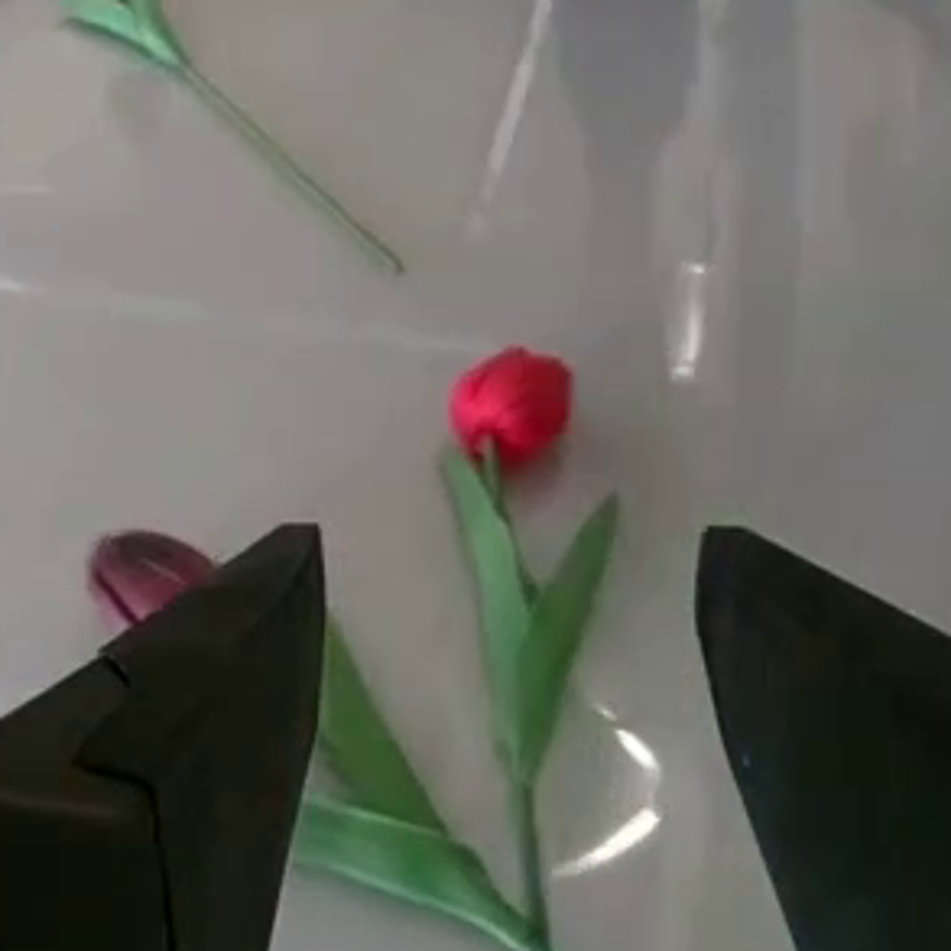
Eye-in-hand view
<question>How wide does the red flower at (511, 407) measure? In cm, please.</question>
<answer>approx. 4.3 cm</answer>
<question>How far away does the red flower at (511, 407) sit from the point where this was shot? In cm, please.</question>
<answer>approx. 34.0 cm</answer>
